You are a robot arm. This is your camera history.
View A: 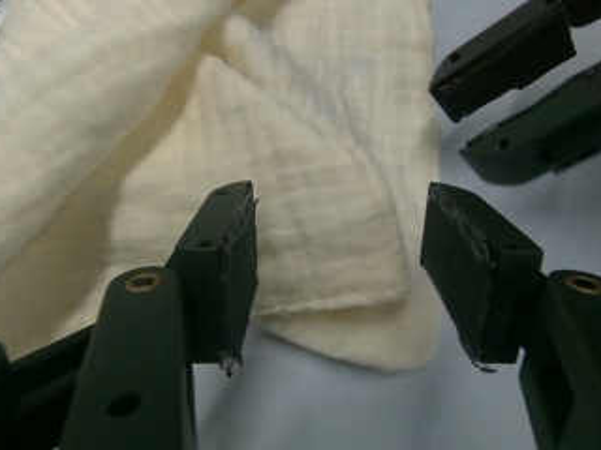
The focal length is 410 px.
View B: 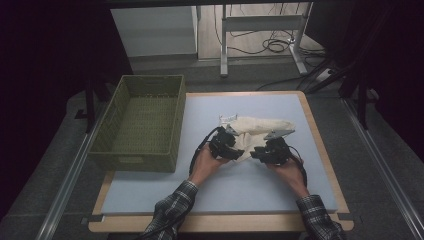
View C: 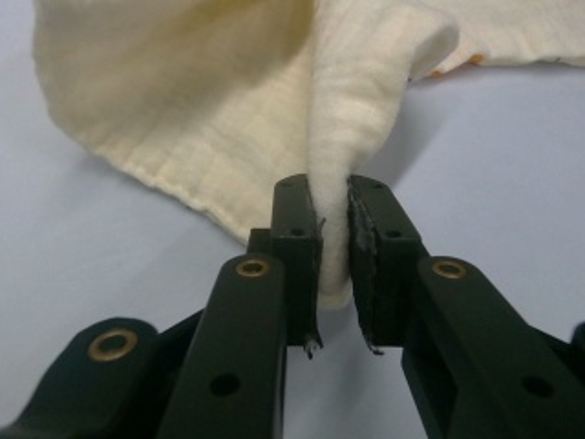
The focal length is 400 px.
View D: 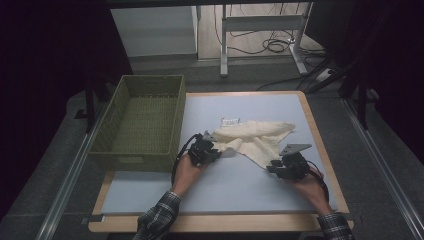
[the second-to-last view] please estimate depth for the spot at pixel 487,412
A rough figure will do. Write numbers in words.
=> Forty-nine millimetres
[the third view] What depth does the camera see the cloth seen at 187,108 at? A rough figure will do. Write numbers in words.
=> One hundred twenty-one millimetres
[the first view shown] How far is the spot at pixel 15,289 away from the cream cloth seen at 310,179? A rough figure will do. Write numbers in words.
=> Eighty-three millimetres
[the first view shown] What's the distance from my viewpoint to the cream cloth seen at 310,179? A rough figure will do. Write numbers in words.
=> One hundred six millimetres
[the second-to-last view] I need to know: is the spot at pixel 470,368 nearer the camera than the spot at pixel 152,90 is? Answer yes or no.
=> Yes
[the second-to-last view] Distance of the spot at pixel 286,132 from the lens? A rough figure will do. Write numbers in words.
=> One hundred twenty-four millimetres
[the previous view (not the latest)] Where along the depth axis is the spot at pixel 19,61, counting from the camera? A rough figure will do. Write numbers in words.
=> One hundred forty-one millimetres
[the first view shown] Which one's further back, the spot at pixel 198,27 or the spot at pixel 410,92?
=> The spot at pixel 410,92
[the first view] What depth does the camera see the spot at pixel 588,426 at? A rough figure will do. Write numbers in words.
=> Fifty-one millimetres
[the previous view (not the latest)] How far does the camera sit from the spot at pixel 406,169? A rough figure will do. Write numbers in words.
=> One hundred thirty-four millimetres
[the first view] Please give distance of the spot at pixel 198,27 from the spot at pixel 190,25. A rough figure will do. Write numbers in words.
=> Three millimetres
